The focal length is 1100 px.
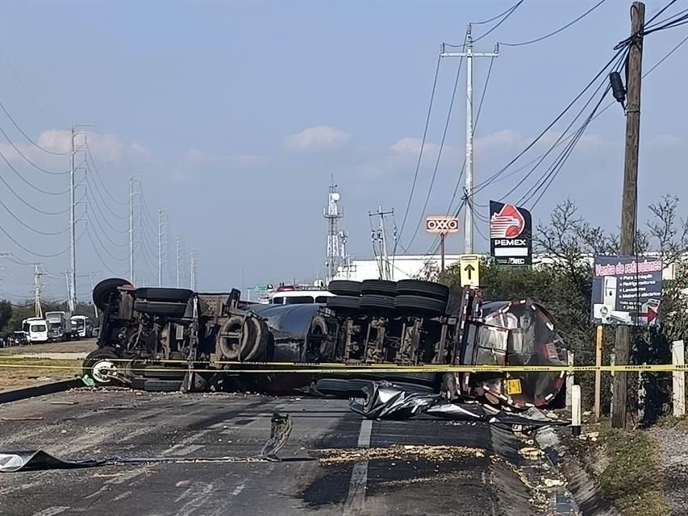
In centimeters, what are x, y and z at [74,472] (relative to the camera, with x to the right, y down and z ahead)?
(-287, 228, 1164)

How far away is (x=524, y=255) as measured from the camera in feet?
161

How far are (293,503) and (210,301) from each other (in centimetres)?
1328

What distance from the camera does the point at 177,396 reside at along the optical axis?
71.9 feet

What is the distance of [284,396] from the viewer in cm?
2224

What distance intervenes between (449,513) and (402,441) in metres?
4.64

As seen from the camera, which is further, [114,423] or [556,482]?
[114,423]

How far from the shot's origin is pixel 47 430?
15564 mm

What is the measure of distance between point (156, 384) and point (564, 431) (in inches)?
378

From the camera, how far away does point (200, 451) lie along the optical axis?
13400 mm

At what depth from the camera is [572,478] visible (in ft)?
41.0

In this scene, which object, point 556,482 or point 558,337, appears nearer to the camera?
point 556,482

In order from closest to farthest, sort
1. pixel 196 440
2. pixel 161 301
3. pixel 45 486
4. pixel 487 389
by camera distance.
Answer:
pixel 45 486 < pixel 196 440 < pixel 487 389 < pixel 161 301

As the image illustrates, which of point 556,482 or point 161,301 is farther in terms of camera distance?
point 161,301

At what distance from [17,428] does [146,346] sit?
713 cm

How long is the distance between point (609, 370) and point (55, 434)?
758 centimetres

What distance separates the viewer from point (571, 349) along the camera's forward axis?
2027 cm

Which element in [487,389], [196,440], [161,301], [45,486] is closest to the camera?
[45,486]

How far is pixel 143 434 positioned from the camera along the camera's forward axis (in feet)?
49.7

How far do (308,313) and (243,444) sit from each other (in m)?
8.31

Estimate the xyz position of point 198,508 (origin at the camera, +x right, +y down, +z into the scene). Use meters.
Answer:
(-1.28, 2.21, 9.65)

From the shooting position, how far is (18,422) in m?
16.9

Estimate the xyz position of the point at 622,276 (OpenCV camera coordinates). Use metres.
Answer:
(3.80, 0.26, 15.03)
